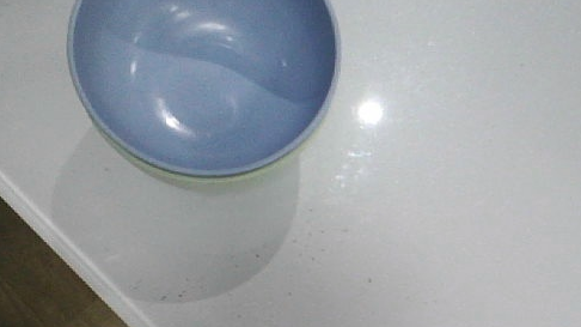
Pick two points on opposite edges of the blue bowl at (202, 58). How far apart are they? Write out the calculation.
True size: about 12.6 cm
Opposite edges: (71, 67), (335, 67)
Apparent size = 335 - 71 = 264 px
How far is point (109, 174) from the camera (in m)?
0.339
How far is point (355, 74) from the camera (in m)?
0.367
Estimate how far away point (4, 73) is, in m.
0.360
